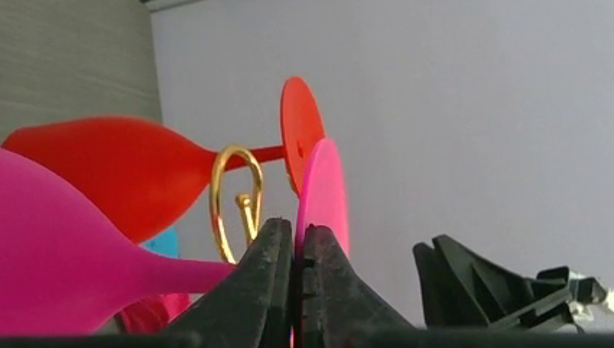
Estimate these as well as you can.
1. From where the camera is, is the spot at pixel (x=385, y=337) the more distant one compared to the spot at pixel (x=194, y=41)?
no
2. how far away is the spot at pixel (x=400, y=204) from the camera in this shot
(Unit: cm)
87.9 centimetres
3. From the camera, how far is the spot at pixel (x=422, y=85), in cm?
87.6 centimetres
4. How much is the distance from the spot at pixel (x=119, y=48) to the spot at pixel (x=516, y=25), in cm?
54.3 centimetres
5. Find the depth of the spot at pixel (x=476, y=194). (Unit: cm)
85.4 centimetres
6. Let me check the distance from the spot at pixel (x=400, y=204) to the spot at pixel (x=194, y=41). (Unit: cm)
39.9 centimetres
